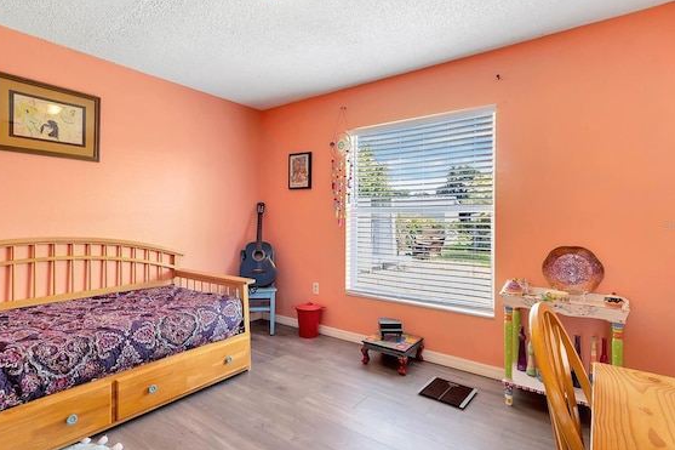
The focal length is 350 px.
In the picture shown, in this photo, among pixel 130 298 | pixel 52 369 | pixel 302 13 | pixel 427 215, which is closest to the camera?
pixel 52 369

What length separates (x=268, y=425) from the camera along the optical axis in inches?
74.0

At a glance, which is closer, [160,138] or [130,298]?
[130,298]

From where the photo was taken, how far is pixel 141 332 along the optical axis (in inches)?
76.5

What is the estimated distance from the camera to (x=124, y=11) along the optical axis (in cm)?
200

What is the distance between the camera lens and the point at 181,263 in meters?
3.20

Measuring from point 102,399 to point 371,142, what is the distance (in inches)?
105

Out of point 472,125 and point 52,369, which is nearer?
point 52,369

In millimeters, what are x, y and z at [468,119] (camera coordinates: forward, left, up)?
(2693, -973, 790)

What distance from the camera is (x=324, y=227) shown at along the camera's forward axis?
11.3 feet

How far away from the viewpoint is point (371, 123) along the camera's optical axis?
10.3ft

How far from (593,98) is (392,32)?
4.27ft

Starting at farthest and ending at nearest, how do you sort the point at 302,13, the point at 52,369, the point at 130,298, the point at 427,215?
the point at 427,215 → the point at 130,298 → the point at 302,13 → the point at 52,369

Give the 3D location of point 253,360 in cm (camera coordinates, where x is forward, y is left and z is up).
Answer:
(272, 66, -107)

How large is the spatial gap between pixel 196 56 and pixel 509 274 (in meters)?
2.76

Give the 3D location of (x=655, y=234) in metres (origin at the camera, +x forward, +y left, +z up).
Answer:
(2.09, -1.79, -0.06)

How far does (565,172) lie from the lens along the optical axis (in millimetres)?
2330

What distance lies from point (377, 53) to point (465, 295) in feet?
6.27

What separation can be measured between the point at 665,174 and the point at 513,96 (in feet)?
3.17

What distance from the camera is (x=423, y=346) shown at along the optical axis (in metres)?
2.84

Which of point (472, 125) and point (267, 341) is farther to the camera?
point (267, 341)

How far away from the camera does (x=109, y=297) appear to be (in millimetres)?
2485

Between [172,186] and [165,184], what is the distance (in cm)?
7
